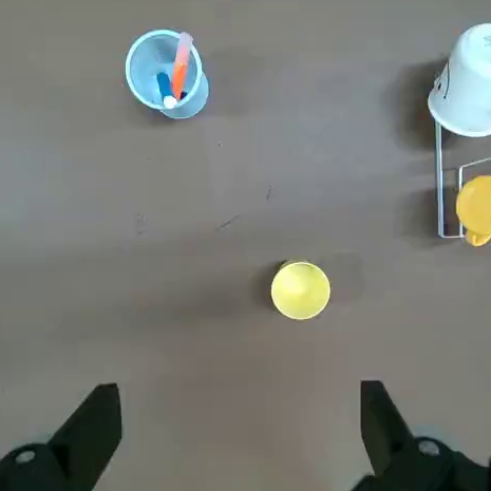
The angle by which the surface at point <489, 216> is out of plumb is 40 degrees.
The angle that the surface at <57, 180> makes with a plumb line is 90 degrees.
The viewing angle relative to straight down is 10 degrees.
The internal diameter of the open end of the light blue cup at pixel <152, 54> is 3.2 inches.
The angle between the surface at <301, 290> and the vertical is 76 degrees.
